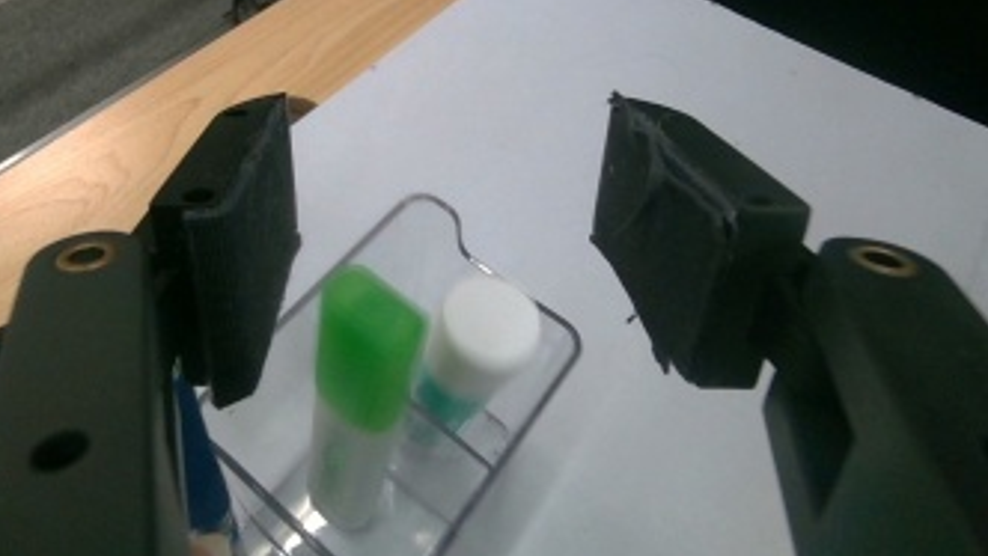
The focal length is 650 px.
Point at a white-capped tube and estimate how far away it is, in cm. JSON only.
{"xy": [474, 349], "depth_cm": 15.9}
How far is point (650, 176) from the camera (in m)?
0.099
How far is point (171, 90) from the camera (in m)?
0.374
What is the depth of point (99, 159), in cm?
34.0
